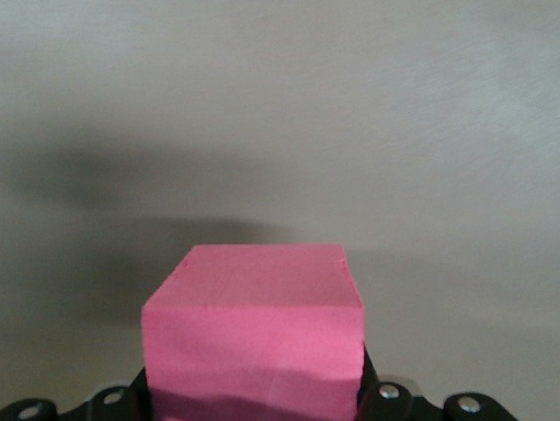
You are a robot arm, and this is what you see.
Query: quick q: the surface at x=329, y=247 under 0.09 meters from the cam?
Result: No
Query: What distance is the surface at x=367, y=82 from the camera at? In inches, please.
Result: 8.9 inches
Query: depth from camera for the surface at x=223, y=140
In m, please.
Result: 0.236 meters
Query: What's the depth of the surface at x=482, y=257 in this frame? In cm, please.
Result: 24.0 centimeters
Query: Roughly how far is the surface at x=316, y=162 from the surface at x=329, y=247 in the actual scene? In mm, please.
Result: 81 millimeters
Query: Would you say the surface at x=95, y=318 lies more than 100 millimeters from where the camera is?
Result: Yes
